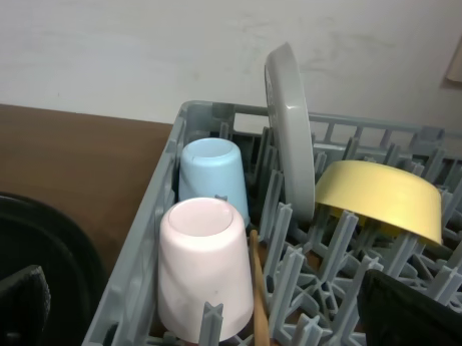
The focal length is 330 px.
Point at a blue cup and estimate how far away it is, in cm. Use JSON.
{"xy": [211, 175], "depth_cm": 29.7}
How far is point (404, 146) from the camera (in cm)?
46.6
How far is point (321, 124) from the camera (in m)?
0.483
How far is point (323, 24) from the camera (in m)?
0.527
